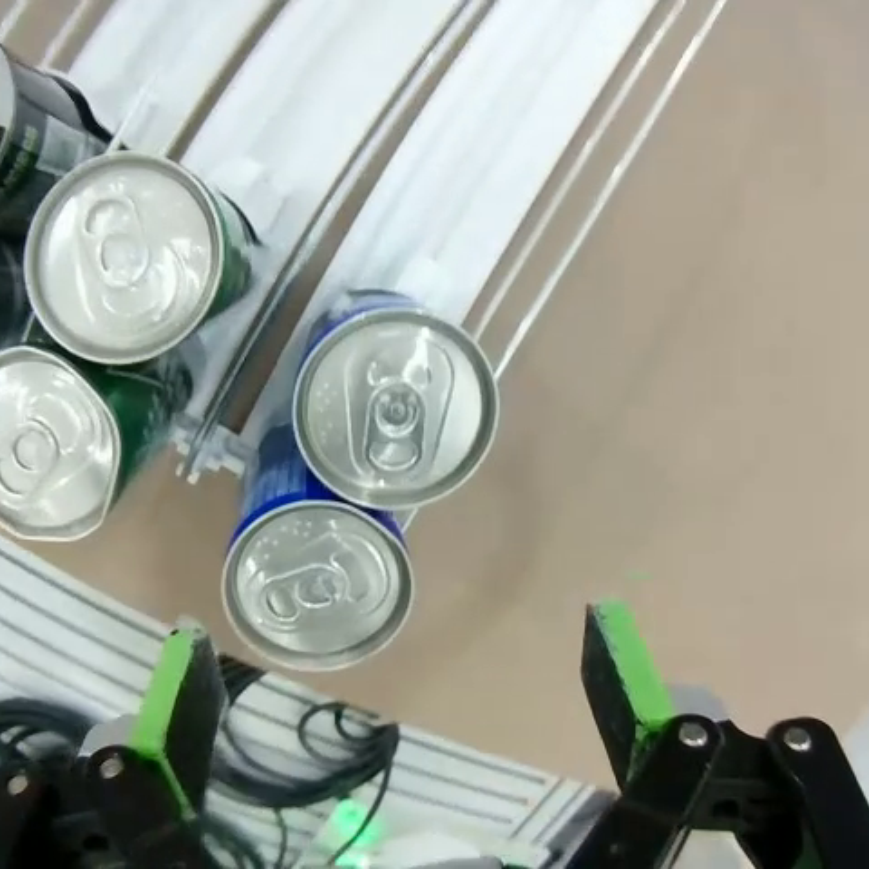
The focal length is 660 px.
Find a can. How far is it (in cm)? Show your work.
Pixel: (315, 578)
Edges: (243, 512), (390, 641)
Apparent size = sqrt((390 - 243)^2 + (641 - 512)^2) = 196 px
Real size ≈ 5.4 cm
Depth = focal length * real size / apparent size = 660 * 5.4 / 196 = 18.2 cm
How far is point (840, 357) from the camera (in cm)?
35.4
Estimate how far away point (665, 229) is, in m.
0.31
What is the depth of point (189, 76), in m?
0.24
